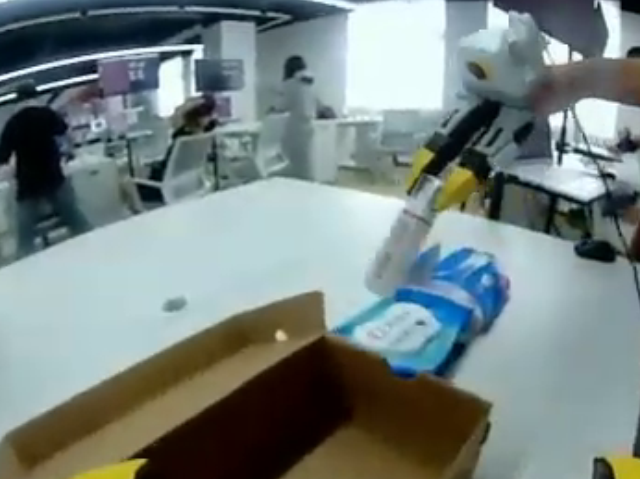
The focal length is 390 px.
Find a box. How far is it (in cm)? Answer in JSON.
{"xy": [306, 463], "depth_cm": 30.4}
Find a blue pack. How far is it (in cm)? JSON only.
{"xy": [454, 296], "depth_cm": 48.6}
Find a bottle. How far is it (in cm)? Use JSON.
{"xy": [404, 241], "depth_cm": 35.8}
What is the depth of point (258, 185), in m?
1.199
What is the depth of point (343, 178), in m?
4.673
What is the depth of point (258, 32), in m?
5.567
